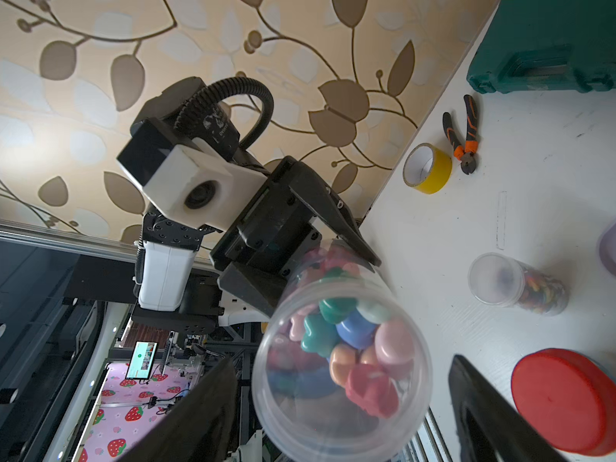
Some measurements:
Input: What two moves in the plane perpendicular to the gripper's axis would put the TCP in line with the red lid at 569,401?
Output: right: 181 millimetres / down: 117 millimetres
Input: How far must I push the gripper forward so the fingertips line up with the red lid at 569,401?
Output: approximately 62 millimetres
